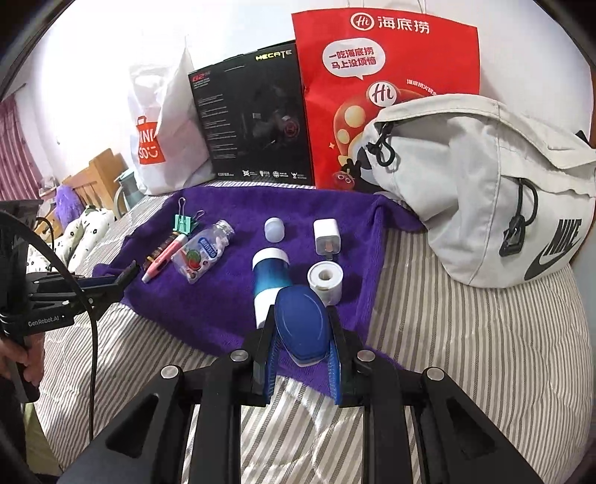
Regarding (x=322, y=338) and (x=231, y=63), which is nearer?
(x=322, y=338)

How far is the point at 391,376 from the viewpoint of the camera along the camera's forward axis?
0.210ft

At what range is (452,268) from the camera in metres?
0.20

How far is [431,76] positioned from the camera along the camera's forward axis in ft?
0.56

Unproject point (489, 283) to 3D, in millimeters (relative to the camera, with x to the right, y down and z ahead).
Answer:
(186, 31, 170)

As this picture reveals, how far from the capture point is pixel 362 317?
0.519ft

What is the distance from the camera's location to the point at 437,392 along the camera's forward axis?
53mm

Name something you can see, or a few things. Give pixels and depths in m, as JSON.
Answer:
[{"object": "pale grey canvas bag", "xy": [484, 186], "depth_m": 0.129}, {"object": "glossy red paper bag", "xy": [384, 75], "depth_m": 0.189}, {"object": "white matt plastic charger plug", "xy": [327, 236], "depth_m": 0.231}]

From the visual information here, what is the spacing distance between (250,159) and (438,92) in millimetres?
315

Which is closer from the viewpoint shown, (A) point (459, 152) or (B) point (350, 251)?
(A) point (459, 152)

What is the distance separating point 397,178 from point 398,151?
0.03m

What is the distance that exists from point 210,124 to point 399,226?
14.06 inches

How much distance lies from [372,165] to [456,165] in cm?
10.7

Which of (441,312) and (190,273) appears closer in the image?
(441,312)

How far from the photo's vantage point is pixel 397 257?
0.782 ft

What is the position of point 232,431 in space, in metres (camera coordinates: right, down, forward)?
(-0.018, 0.046, 0.044)

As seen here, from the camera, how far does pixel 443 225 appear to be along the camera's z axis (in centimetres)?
19.9

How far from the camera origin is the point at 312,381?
140 mm
